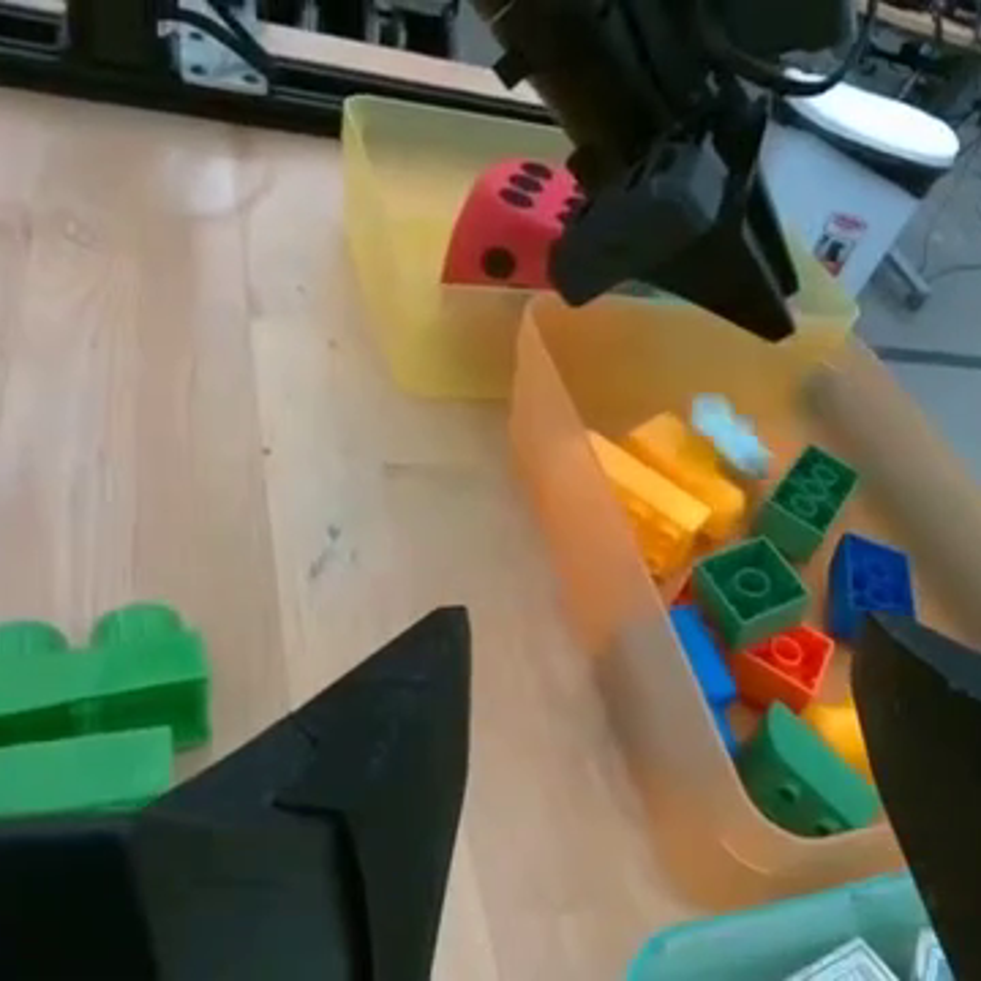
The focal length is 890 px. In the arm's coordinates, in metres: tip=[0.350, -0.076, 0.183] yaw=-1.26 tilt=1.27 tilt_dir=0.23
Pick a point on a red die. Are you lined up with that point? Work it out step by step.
Red die: pixel (508, 224)
Spot straight below the gripper: below the picture
Error right in the picture ≈ -0.027 m
Error up in the picture ≈ 0.319 m
Picture right, in the arm's axes = (cos(yaw), sin(yaw)) = (cos(-1.26), sin(-1.26)) = (0.306, -0.952)
Picture up, in the arm's axes = (-sin(yaw), cos(yaw)) = (0.952, 0.306)
Move = error right · picture right + error up · picture up = -0.027 · (0.306, -0.952) + 0.319 · (0.952, 0.306) = (0.295, 0.123) m
Target = tip + move = (0.350, -0.076) + (0.295, 0.123) = (0.645, 0.047) m
Length of the move = √(0.295² + 0.123²) = 0.320 m
Lined up (within 0.02 m)? 0.320 ≥ 0.02, so no
